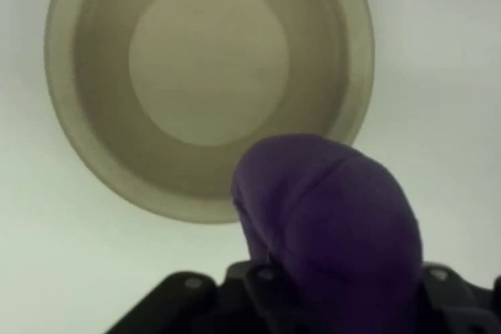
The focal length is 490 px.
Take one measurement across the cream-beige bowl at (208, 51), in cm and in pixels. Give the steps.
True size ~ 15.5 cm
Opposite edges: (49, 86), (371, 86)
Apparent size = 371 - 49 = 322 px
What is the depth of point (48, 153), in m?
0.27
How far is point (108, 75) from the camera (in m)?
0.25
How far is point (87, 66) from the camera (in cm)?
23.7
